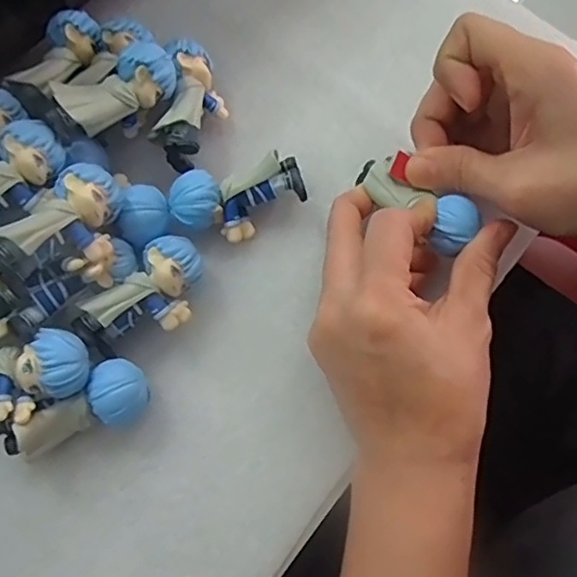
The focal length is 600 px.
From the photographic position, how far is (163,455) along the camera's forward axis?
0.268 meters

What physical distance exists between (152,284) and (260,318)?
54 mm

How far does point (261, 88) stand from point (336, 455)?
19.1 centimetres

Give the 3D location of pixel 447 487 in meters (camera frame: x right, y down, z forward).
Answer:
(0.060, 0.075, 0.227)

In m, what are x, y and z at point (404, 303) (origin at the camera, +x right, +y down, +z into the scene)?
(0.043, 0.006, 0.223)

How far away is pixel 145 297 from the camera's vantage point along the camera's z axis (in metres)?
0.264

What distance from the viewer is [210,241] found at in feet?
0.964

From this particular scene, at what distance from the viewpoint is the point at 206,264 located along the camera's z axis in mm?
292

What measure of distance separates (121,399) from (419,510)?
0.127m

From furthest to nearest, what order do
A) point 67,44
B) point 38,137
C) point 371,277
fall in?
1. point 67,44
2. point 38,137
3. point 371,277

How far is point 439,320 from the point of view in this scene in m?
0.235

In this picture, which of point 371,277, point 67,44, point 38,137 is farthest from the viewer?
point 67,44

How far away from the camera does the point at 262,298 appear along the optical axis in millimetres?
287

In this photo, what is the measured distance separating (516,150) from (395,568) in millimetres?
173

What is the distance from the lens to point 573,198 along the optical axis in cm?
23.2

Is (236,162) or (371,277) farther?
(236,162)

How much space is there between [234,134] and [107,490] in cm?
18.1

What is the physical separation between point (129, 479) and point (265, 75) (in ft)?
0.699

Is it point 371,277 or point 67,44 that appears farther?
point 67,44

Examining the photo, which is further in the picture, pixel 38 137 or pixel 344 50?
pixel 344 50

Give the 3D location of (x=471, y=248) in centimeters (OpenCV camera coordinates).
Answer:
(7.8, -1.7, 25.7)

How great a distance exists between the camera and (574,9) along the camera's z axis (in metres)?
0.328

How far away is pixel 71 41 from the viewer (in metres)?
0.295
